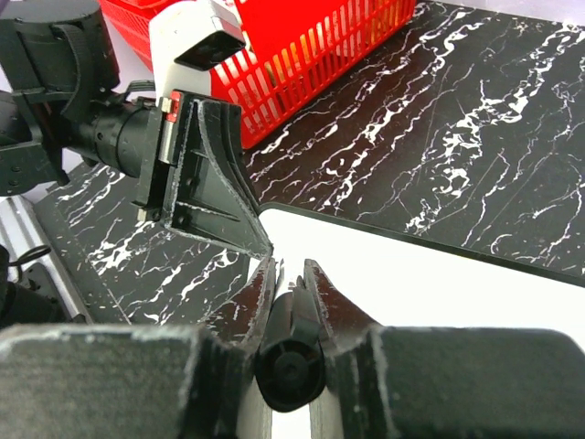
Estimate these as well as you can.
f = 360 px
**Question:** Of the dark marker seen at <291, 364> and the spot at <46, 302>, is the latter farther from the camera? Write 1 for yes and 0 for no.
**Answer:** 1

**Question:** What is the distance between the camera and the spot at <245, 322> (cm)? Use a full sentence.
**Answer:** The camera sees the spot at <245, 322> at a depth of 9.1 cm.

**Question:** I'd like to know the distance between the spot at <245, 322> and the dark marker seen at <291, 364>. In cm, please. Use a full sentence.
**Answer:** The vector from the spot at <245, 322> to the dark marker seen at <291, 364> has a length of 2.0 cm.

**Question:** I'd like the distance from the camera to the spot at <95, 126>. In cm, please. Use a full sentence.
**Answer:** Seen from the camera, the spot at <95, 126> lies at a depth of 27.3 cm.

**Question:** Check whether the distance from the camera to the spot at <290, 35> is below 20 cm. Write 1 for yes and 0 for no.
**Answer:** 0

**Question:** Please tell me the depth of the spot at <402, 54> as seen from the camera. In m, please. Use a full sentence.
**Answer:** Relative to the camera, the spot at <402, 54> sits at a depth of 0.563 m.

